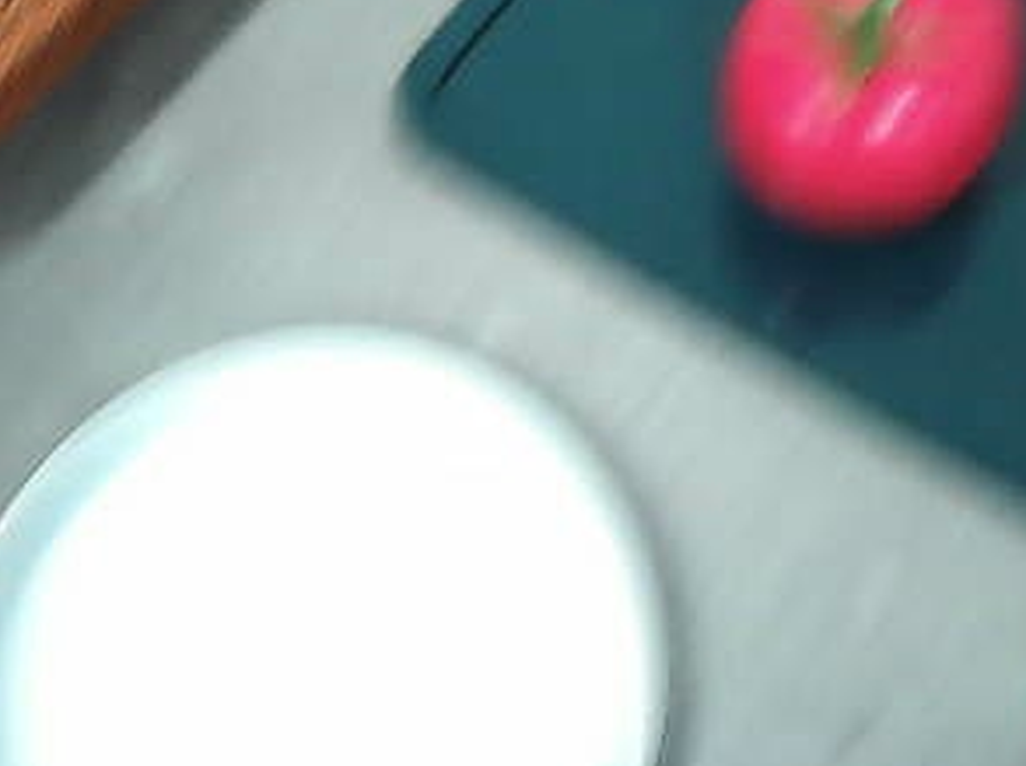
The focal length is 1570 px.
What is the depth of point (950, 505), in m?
0.419
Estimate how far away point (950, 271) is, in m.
0.445
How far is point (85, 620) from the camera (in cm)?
42.9
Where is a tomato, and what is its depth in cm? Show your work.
Location: (877, 50)
Edge pixels: (737, 28), (1010, 118)
Size in the image = √((1010 - 737)² + (118 - 28)²) = 287 px
Actual size ≈ 7.5 cm
Distance from the camera = focal length · actual size / size in the image = 1570 · 7.5 / 287 = 41.0 cm
